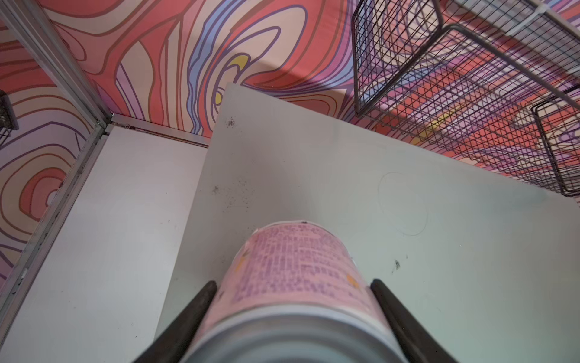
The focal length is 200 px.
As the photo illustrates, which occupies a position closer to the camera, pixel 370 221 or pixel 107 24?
pixel 370 221

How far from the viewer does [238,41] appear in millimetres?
333

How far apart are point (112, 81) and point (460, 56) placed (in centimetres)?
65.4

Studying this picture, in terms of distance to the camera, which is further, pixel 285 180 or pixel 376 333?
pixel 285 180

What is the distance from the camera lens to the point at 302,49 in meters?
0.34

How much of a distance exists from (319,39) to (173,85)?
0.995ft

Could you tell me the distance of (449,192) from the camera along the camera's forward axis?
227 mm

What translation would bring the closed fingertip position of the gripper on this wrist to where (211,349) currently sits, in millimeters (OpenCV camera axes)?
(-21, -8, -40)

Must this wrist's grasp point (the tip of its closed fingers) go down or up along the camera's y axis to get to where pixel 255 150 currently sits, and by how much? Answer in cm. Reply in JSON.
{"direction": "up", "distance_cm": 7.2}

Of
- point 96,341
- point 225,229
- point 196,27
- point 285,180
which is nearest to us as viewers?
point 225,229

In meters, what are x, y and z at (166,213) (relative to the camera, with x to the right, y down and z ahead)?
(-0.274, 0.072, 0.442)

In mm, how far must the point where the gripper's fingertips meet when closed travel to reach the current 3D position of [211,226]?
71

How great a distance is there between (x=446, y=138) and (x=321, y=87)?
0.34 meters

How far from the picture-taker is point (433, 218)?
0.674 feet

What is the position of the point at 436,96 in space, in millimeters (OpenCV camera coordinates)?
(285, -149, 399)

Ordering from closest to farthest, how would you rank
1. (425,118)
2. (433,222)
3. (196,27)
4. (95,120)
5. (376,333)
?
1. (376,333)
2. (433,222)
3. (196,27)
4. (425,118)
5. (95,120)

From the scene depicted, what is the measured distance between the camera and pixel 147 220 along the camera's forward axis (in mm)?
426

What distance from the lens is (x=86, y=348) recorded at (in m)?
0.34

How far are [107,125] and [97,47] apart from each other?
192 millimetres

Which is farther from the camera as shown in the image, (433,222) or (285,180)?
(433,222)

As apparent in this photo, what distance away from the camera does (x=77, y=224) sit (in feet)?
1.27

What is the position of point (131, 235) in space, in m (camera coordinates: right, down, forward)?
(-0.323, 0.107, 0.409)

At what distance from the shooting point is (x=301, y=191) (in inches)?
6.57

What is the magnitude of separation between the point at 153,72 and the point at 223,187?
38.5 cm

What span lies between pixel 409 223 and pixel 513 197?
0.626 ft

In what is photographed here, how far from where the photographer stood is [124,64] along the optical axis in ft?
1.25

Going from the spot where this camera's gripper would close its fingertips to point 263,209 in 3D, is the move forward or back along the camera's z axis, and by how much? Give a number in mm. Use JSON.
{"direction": "forward", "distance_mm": 57}
